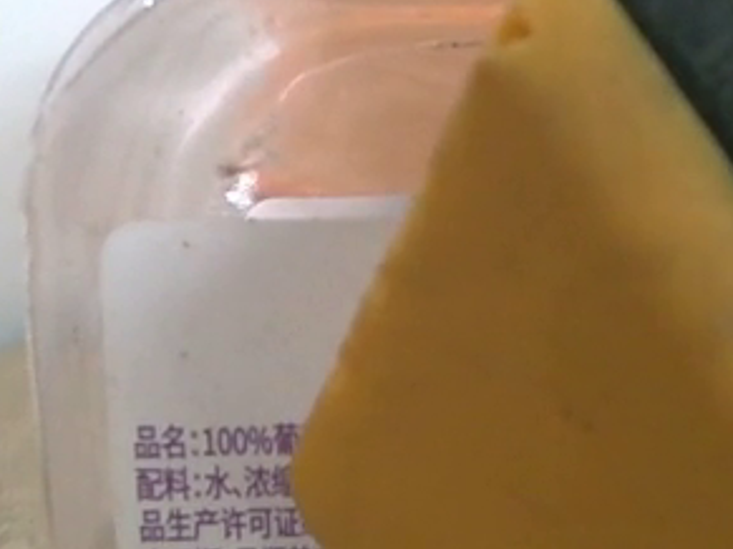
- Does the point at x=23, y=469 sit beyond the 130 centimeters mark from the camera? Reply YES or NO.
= NO
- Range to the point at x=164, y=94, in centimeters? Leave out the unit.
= 7
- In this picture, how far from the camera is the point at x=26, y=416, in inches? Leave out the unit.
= 23
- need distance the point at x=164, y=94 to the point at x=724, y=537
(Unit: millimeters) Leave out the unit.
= 45
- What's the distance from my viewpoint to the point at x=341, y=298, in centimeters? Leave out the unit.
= 6
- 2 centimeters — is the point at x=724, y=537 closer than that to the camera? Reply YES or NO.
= NO
